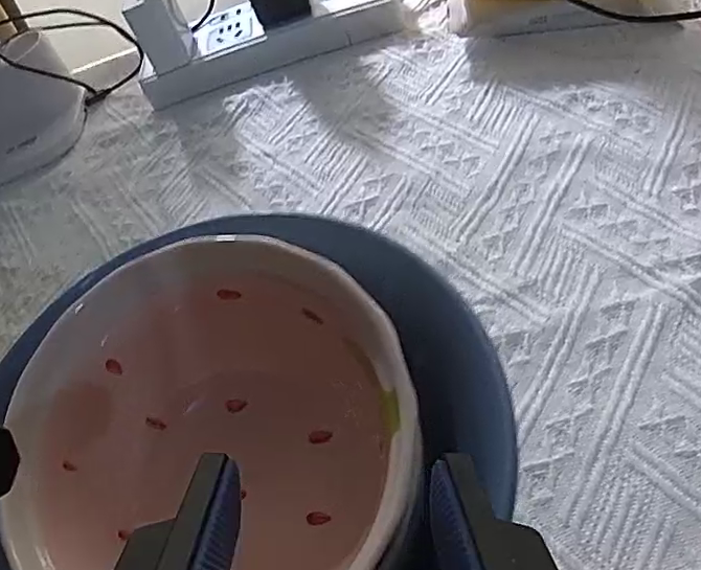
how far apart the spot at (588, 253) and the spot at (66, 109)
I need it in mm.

Approximately 388mm.

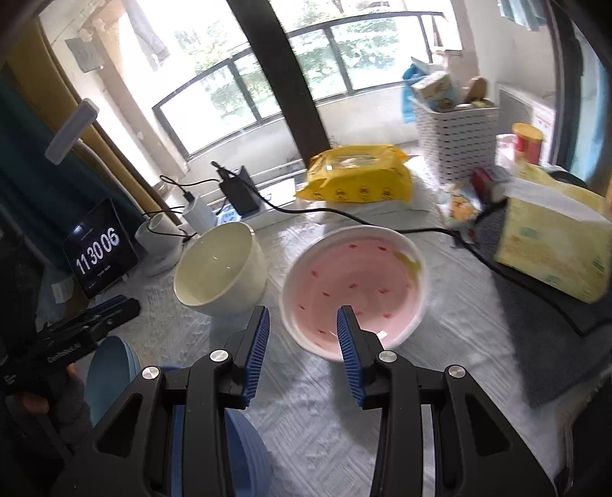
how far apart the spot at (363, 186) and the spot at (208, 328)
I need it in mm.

Approximately 261mm.

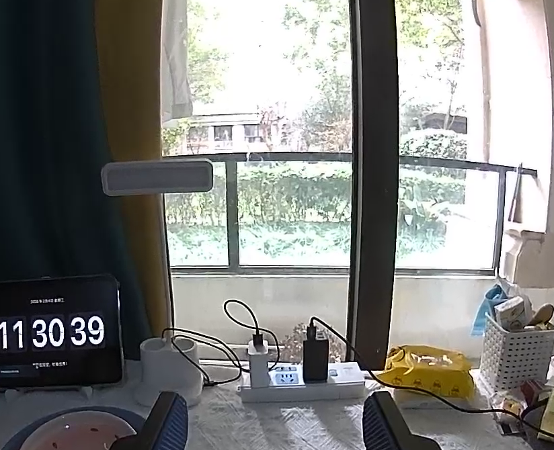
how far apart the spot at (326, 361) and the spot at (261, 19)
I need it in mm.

Approximately 656mm.

